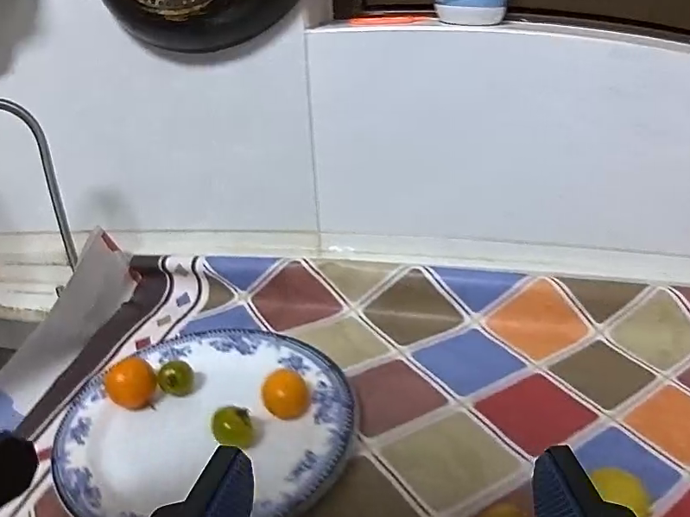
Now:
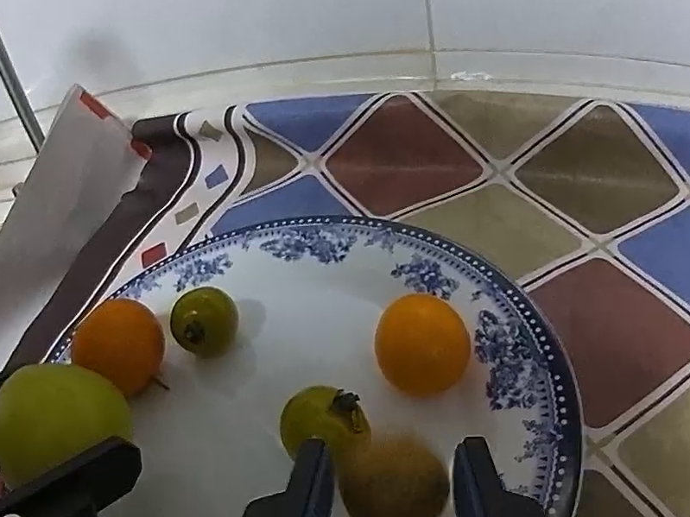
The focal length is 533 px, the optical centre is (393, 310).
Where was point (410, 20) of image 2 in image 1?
[307, 212]
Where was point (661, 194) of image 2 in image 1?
[452, 322]
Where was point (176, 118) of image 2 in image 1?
[160, 259]
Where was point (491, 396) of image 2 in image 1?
[315, 418]
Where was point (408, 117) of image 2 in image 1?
[300, 275]
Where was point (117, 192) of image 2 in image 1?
[117, 301]
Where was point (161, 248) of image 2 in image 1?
[148, 339]
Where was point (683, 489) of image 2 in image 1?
[412, 468]
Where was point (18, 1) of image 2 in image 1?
[56, 151]
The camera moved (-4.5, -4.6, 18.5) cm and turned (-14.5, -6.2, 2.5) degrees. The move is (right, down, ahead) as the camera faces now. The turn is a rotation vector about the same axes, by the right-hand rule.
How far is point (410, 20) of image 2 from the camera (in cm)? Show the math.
In image 1: (307, 212)
Lens distortion: too large to triangulate
Depth ≈ 26.4 cm
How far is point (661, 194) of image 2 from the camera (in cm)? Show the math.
In image 1: (452, 322)
Lens distortion: too large to triangulate
Depth ≈ 25.3 cm
